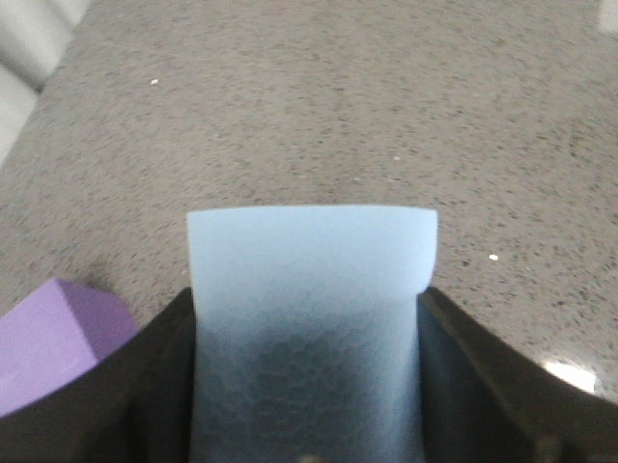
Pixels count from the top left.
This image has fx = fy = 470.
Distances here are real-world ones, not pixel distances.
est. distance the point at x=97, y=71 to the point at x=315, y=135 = 18.9 centimetres
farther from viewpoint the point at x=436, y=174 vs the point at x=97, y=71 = the point at x=97, y=71
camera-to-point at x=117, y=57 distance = 37.4 centimetres
